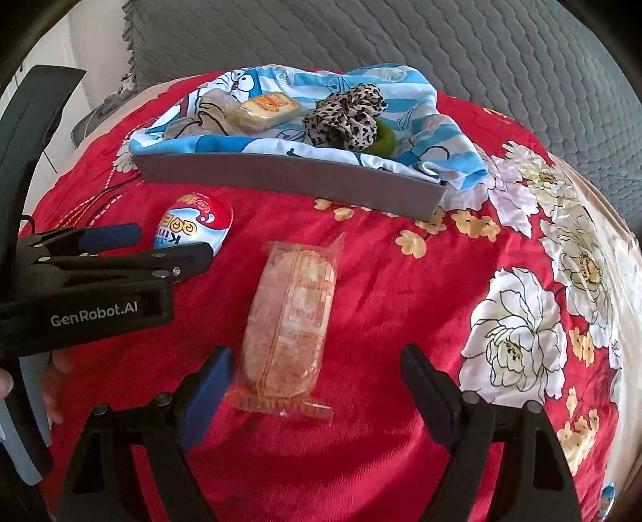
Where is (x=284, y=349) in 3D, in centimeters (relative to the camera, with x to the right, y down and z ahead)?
(-1.5, 3.1, 10.7)

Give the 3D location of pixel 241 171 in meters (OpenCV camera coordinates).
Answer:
(-0.063, -0.088, 0.179)

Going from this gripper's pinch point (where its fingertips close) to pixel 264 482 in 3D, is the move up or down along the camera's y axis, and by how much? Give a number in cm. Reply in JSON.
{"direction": "down", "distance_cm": 6.4}

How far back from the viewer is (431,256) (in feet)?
0.505

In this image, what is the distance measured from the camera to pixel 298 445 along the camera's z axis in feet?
0.335

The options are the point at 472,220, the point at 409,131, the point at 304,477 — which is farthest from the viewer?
the point at 409,131

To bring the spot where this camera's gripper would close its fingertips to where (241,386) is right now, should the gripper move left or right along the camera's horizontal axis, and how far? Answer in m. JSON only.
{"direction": "left", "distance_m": 0.037}

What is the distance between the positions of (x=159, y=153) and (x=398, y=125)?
256 mm

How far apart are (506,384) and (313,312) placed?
0.417ft

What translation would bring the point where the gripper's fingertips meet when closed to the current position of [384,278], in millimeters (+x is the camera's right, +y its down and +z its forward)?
(39, -38, 19)

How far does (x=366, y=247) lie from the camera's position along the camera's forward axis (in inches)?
6.28

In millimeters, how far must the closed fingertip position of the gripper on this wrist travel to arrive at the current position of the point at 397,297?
55

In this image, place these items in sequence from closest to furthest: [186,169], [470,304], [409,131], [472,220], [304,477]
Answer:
[304,477] → [470,304] → [472,220] → [186,169] → [409,131]

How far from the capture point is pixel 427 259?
15.3cm

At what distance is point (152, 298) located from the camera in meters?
0.075

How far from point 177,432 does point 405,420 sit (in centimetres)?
10.1

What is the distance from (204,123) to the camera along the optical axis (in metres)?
0.189

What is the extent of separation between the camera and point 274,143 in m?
0.161

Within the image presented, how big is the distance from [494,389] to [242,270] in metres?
0.173

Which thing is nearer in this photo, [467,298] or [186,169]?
[467,298]

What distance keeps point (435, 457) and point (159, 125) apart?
38.2 centimetres

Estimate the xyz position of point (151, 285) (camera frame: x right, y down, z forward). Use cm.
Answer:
(-5.9, 0.2, 7.3)

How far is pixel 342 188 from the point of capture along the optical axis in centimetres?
17.2

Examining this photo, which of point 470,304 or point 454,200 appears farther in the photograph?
point 454,200

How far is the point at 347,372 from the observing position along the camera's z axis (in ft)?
0.400

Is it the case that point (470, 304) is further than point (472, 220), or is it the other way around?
point (472, 220)

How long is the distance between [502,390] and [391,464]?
0.079m
